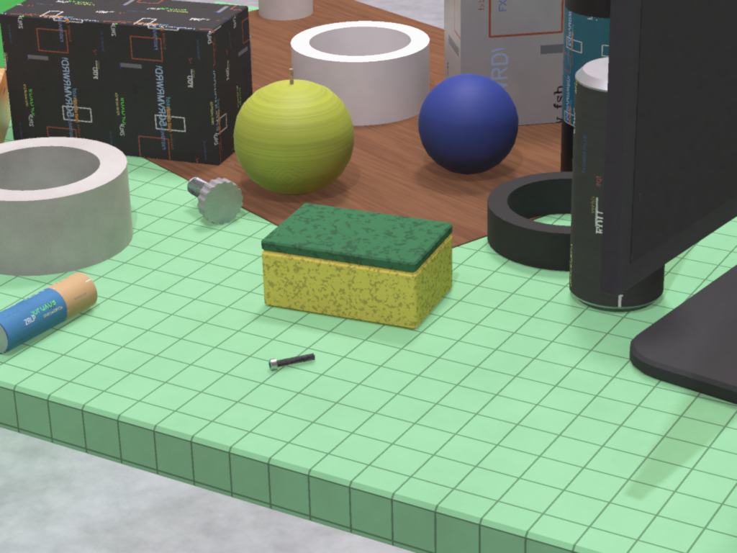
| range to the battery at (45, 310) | 94 cm |
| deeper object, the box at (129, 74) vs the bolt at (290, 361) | the box |
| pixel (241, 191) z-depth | 109 cm |
